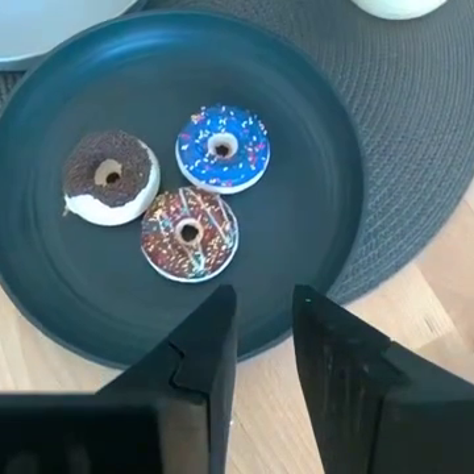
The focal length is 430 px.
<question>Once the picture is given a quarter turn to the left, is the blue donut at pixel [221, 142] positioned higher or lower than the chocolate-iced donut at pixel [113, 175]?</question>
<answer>higher</answer>
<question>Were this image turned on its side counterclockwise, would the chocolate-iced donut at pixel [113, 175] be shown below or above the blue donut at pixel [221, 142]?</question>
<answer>below</answer>
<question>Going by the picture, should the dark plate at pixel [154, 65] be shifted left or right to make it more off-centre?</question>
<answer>left</answer>
